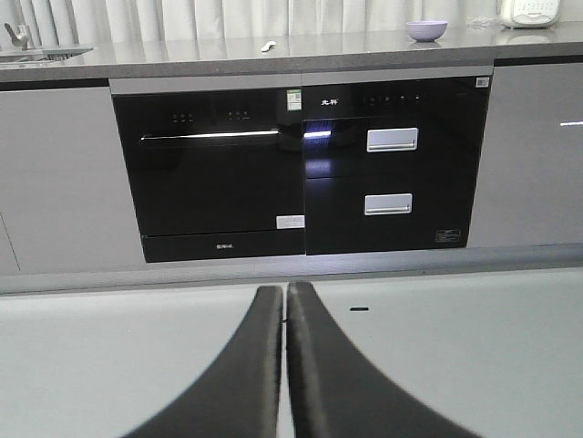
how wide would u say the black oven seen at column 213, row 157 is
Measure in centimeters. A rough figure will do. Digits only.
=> 57
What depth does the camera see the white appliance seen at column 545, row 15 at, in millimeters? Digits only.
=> 1636
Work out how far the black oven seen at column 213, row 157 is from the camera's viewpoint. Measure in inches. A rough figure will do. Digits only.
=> 58
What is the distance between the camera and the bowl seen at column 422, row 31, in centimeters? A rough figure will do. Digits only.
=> 145
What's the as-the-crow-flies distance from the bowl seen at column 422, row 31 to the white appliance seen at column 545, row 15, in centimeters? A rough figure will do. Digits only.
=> 55
